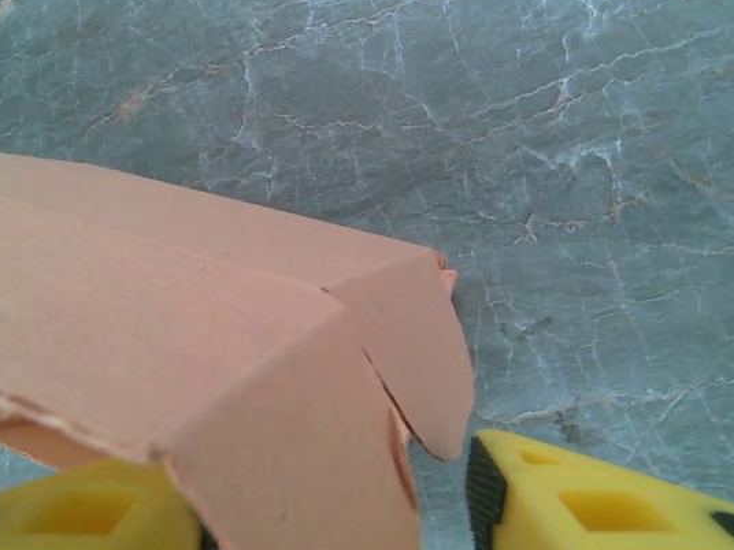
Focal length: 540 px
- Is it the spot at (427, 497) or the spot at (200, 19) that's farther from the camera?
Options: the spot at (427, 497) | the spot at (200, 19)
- the spot at (200, 19)
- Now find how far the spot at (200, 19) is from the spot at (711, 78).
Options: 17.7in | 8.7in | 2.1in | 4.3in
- 8.7in
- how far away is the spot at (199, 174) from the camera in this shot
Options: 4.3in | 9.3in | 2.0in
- 9.3in
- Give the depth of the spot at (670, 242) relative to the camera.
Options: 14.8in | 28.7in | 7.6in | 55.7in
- 7.6in
